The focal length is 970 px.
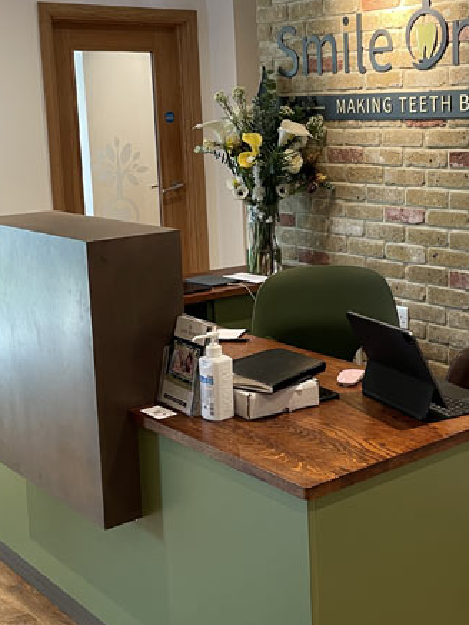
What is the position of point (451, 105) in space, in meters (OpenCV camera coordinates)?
(0.84, -0.80, 3.64)

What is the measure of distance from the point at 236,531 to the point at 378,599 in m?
0.35

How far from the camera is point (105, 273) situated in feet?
7.81

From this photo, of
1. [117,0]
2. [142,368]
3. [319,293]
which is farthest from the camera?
[117,0]

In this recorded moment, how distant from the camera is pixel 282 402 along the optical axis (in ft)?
7.89

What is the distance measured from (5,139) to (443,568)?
4.18 m

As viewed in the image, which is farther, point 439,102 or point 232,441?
point 439,102

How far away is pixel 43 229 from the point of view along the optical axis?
2.65m

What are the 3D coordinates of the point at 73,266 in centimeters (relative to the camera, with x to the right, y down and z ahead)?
(-39, -11, 242)

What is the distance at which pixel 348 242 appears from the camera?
14.1 ft

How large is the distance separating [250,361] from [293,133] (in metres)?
1.81

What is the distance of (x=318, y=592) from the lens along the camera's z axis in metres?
2.03

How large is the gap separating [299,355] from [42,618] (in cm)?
126

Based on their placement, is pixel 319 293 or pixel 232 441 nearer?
pixel 232 441

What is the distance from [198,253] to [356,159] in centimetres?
257

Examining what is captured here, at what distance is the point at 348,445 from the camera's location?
2177 millimetres

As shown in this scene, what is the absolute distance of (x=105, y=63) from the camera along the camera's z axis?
6095 millimetres

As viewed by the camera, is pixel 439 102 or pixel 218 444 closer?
pixel 218 444

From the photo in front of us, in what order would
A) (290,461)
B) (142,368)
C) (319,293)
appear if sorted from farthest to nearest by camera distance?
1. (319,293)
2. (142,368)
3. (290,461)

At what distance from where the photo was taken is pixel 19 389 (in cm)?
287

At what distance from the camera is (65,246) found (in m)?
2.45

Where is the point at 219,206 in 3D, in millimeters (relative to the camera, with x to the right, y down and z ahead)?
(-99, -720, 6567)

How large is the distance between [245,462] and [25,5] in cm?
428
